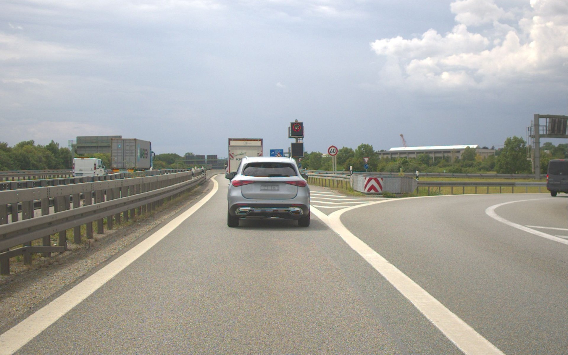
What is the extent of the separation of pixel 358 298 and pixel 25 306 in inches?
143

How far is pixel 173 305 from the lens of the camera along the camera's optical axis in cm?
1061

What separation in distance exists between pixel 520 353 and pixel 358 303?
3.04m

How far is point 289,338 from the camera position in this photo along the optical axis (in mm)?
8668

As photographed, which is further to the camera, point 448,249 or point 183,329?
point 448,249

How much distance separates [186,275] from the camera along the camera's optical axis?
13.4 metres

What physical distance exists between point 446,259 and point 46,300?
6709mm

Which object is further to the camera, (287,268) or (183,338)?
(287,268)

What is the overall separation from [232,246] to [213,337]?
912 cm

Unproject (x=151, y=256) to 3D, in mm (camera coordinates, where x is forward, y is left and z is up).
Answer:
(16106, 2069, -1308)

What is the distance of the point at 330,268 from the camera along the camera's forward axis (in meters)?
14.3

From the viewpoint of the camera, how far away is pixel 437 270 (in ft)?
45.9

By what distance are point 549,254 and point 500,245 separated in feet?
5.50

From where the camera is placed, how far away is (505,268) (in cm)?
1438

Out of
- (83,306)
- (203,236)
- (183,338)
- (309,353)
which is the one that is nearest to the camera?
(309,353)

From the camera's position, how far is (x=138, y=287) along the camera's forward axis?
12168 mm

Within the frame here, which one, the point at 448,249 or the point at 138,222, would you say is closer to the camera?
the point at 448,249

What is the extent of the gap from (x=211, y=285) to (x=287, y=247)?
5539mm

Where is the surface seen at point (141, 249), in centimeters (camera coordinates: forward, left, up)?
(1728, 239, -129)

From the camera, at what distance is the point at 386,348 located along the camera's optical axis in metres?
8.23

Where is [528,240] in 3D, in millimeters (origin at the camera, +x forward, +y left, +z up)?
(19744, -4807, -1283)

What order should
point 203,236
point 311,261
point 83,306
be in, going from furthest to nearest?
point 203,236
point 311,261
point 83,306

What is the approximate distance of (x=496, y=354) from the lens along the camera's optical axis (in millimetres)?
7938
